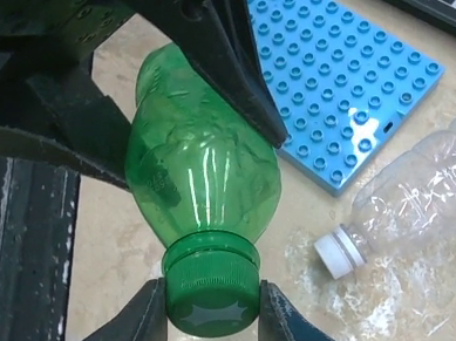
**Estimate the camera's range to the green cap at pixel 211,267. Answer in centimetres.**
13.5 centimetres, roughly.

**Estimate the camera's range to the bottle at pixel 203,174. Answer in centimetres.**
15.6 centimetres, roughly.

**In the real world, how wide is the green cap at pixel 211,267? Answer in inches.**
About 1.1 inches across.

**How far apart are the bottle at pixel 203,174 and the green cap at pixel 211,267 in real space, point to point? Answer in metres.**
My estimate is 0.037 metres.

